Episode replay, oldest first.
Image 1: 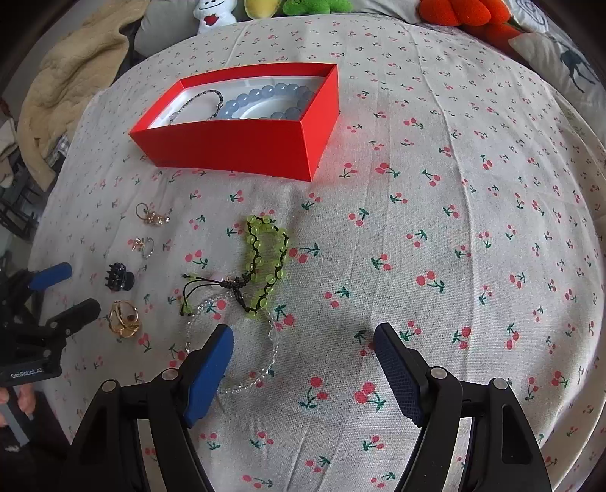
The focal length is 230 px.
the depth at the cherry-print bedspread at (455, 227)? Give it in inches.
5.2 inches
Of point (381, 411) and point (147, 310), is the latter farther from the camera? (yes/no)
yes
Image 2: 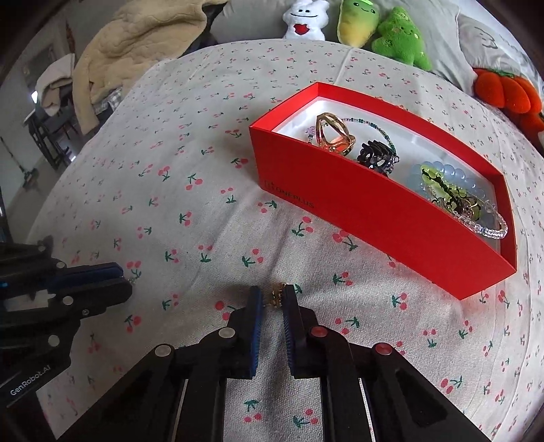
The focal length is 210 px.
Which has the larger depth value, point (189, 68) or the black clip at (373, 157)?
point (189, 68)
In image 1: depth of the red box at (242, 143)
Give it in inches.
5.5 inches
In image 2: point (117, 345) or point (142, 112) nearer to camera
point (117, 345)
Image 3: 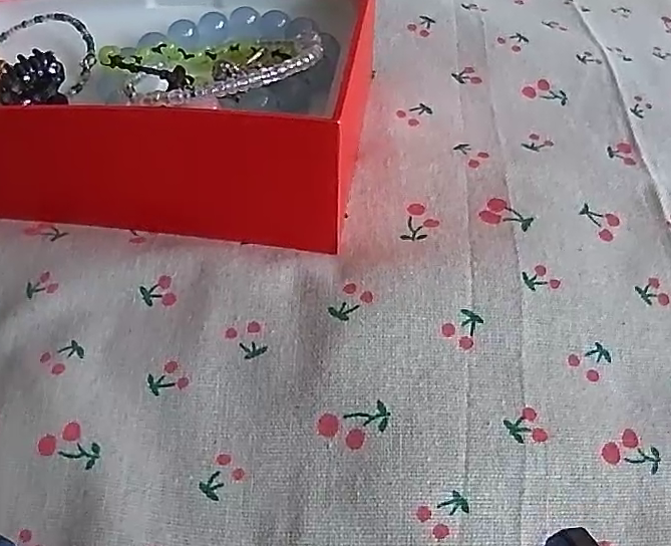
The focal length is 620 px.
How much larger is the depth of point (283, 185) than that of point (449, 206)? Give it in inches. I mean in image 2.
2.3 inches
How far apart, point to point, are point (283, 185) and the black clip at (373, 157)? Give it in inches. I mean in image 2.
2.4 inches
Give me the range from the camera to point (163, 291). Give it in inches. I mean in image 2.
4.6 inches
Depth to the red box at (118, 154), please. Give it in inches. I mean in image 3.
6.7 inches
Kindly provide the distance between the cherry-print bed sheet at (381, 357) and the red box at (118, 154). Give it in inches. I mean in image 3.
3.8 inches
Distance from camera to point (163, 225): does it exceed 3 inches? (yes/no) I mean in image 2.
yes
